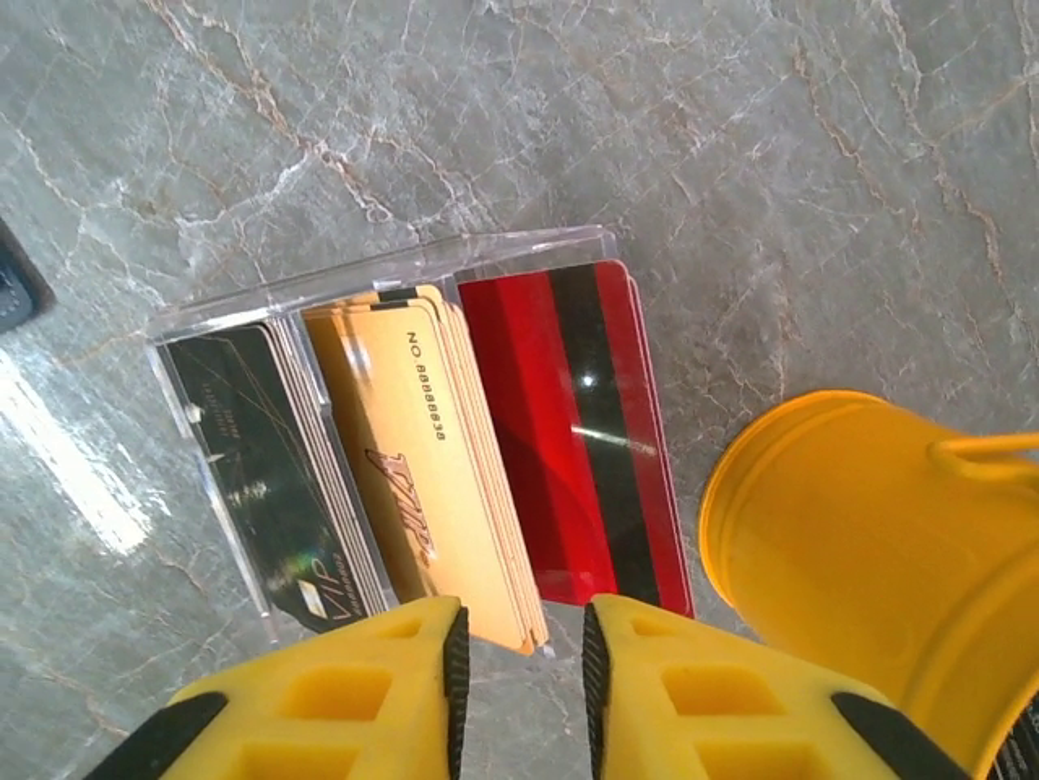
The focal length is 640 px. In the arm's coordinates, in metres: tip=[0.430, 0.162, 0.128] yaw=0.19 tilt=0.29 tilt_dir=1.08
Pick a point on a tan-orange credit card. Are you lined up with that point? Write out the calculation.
Tan-orange credit card: at (383, 361)
Going straight down, the gripper lands at: (487, 493)
Offset right in the picture ≈ -0.021 m
Offset up in the picture ≈ 0.028 m
Picture right, in the arm's axes = (cos(yaw), sin(yaw)) = (cos(0.19), sin(0.19)) = (0.982, 0.189)
Picture up, in the arm's axes = (-sin(yaw), cos(yaw)) = (-0.189, 0.982)
Move = offset right × picture right + offset up × picture up = -0.021 × (0.982, 0.189) + 0.028 × (-0.189, 0.982) = (-0.026, 0.024) m
Goal = tip + move = (0.430, 0.162) + (-0.026, 0.024) = (0.404, 0.186) m
Distance to move = √((-0.026)² + 0.024²) = 0.035 m
Lined up (within 0.02 m)? 0.035 ≥ 0.02, so no
